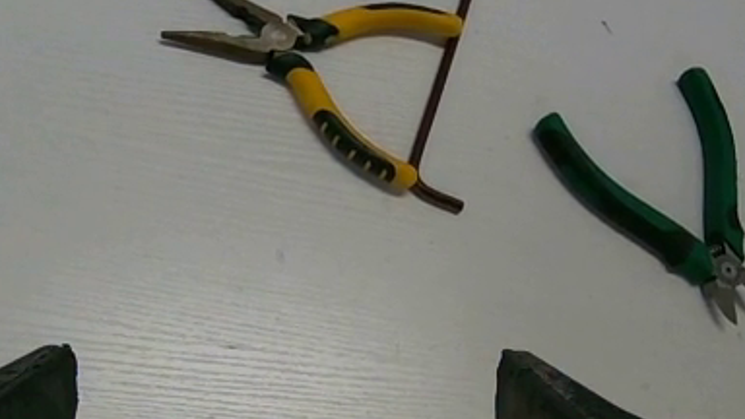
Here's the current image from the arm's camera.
Input: If a push sent the yellow pliers near <274, 41> sliding away from the green pliers near <709, 264>, which direction would it head from the camera's viewpoint, left or right?
A: left B: right
Output: A: left
Input: After a horizontal mirror of the image, is the green pliers near <709, 264> found to the right or left of the yellow pliers near <274, 41>?
A: right B: left
Output: B: left
